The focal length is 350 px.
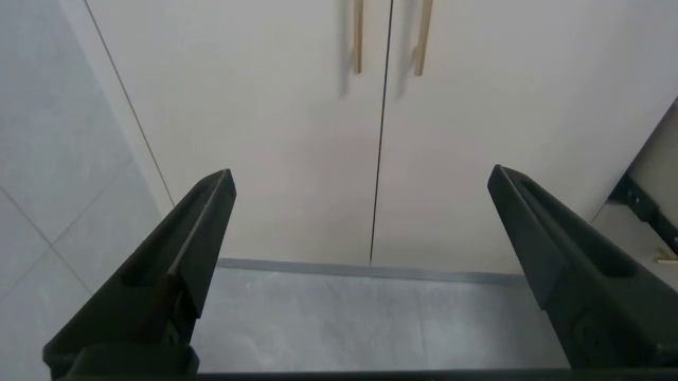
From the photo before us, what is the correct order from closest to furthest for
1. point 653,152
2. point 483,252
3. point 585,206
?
point 653,152, point 585,206, point 483,252

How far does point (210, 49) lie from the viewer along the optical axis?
0.45 meters

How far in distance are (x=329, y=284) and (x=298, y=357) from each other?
0.587 ft

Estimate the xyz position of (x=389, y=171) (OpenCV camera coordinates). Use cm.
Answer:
(8.7, -3.9, 56.4)

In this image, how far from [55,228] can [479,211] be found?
25.40 inches

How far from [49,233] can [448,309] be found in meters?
0.74

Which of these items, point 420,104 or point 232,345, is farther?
point 232,345

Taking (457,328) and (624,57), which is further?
(457,328)

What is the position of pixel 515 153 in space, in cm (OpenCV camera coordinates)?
(27.3, -6.4, 51.9)

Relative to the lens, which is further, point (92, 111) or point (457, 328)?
point (457, 328)

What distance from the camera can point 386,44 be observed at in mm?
431

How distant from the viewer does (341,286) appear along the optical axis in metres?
0.82

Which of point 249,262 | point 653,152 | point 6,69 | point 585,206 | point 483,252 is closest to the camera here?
point 6,69

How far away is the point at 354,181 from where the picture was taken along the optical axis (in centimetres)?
58.4

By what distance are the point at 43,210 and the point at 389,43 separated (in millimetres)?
489

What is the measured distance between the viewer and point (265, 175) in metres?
0.59

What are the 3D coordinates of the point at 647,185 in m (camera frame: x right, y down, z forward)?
(0.456, -0.015, 0.490)

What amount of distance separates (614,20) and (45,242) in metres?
0.75

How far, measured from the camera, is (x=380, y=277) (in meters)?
0.83

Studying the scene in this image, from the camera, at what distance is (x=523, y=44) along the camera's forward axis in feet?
1.36

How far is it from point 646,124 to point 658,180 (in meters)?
0.08

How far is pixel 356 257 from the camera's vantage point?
2.360 ft

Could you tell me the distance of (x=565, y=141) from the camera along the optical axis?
0.50m
